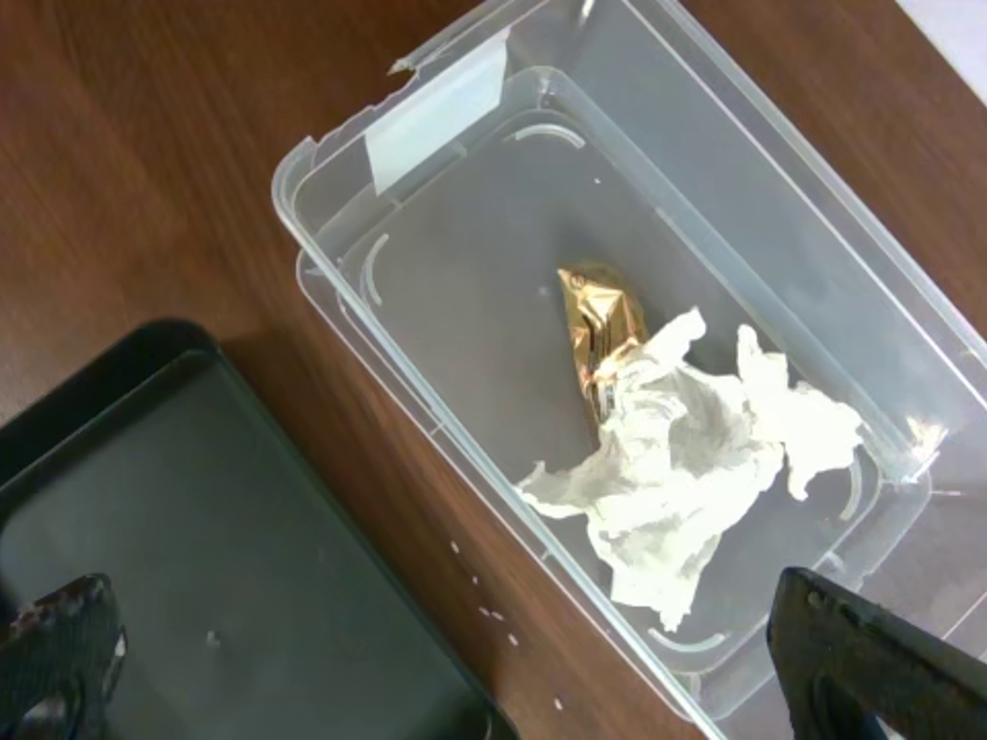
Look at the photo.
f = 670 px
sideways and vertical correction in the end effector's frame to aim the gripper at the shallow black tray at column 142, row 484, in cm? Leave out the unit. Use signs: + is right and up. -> (-15.6, -12.7)
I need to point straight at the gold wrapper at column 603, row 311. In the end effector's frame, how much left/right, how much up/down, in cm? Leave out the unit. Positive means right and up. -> (7.5, -4.7)
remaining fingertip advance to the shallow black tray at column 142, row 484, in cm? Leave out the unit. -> 20.5
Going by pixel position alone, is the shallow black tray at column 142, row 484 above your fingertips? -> yes
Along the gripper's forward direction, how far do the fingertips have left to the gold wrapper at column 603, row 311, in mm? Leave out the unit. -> 240
